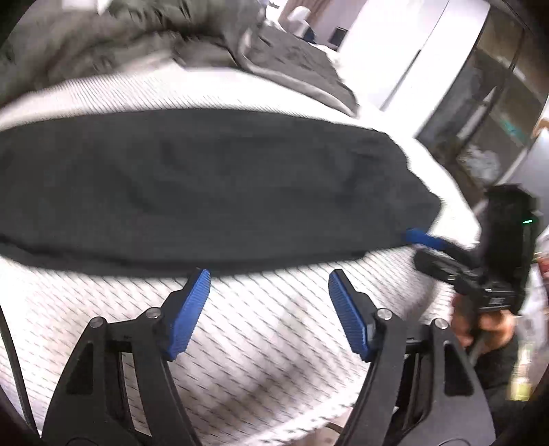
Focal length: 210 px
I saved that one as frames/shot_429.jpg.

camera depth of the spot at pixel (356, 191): 305 mm
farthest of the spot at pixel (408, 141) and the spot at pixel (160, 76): the spot at pixel (408, 141)
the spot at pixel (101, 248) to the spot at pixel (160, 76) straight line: 529 mm
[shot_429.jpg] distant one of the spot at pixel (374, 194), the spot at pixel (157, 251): the spot at pixel (374, 194)
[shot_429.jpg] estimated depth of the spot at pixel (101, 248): 142 mm
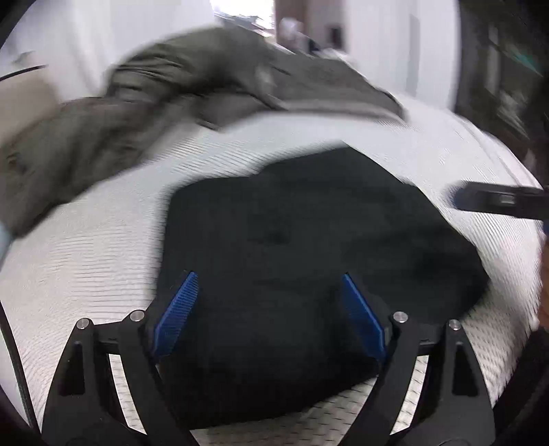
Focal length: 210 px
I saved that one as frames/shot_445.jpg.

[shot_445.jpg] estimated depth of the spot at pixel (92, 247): 251 mm
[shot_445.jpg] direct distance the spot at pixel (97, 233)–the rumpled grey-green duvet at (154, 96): 412 mm
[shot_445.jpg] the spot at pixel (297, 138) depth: 450 mm
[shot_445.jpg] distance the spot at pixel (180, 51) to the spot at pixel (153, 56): 126 mm
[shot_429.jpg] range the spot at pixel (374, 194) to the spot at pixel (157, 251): 313 mm
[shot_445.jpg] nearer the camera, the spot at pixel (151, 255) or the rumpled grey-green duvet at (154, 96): the spot at pixel (151, 255)
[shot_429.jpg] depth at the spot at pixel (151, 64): 425 mm
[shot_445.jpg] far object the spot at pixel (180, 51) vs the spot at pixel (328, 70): the spot at pixel (328, 70)
